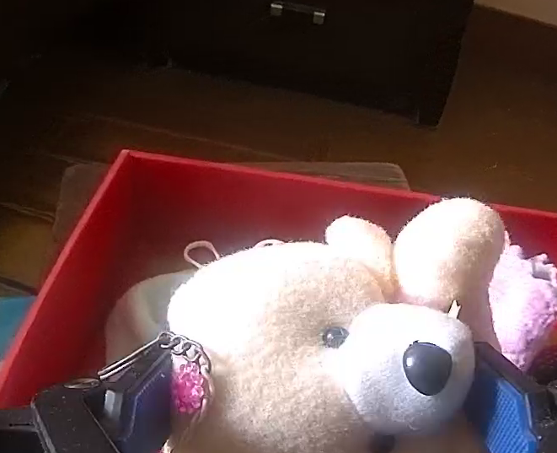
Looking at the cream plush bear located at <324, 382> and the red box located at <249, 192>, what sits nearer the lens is the cream plush bear.
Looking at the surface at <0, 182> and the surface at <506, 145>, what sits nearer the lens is the surface at <0, 182>.
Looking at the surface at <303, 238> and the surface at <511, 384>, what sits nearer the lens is the surface at <511, 384>.
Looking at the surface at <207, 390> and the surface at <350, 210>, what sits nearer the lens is the surface at <207, 390>.
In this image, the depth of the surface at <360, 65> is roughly 1017 mm.
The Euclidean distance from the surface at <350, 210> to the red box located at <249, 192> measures 58 mm.
